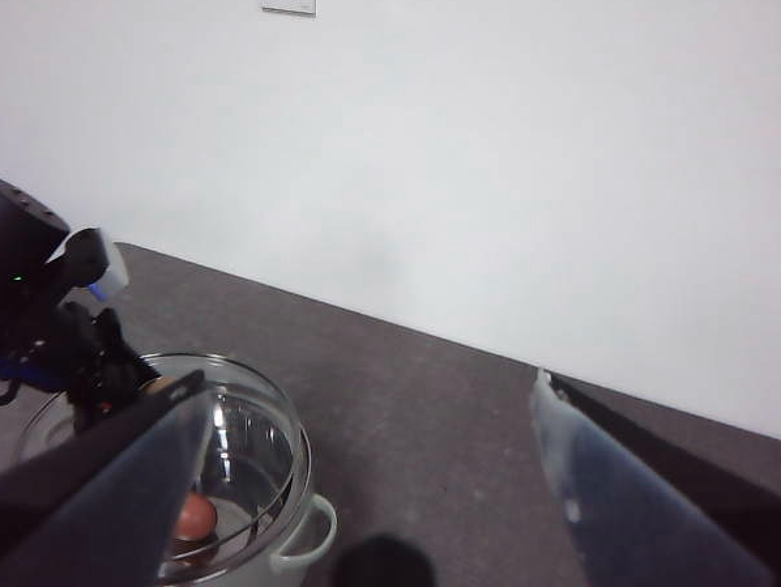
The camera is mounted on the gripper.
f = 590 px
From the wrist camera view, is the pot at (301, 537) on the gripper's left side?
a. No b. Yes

b

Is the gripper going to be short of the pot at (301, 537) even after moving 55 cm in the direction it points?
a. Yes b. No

b

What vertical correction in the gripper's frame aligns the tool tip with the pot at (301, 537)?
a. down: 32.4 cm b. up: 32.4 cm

a

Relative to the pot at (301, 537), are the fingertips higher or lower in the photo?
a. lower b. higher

b

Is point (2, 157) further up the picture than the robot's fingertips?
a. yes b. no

a

